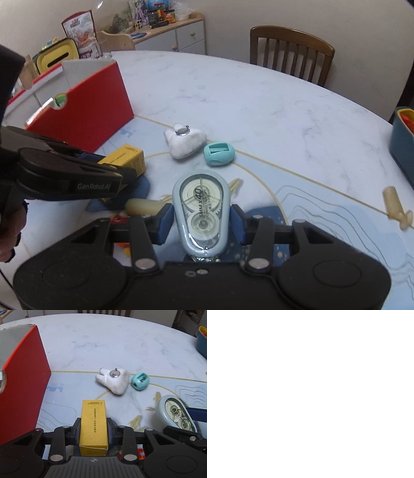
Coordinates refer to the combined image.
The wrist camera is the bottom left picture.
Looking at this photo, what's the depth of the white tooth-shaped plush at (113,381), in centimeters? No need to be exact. About 21 centimeters
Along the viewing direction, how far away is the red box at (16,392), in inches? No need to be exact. About 5 inches
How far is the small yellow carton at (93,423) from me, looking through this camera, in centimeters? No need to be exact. About 14 centimeters
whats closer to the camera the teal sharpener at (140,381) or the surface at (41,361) The surface at (41,361)
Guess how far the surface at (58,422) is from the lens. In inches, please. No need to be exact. About 7 inches
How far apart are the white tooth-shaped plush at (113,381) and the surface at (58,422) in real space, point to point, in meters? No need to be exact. About 0.11 meters
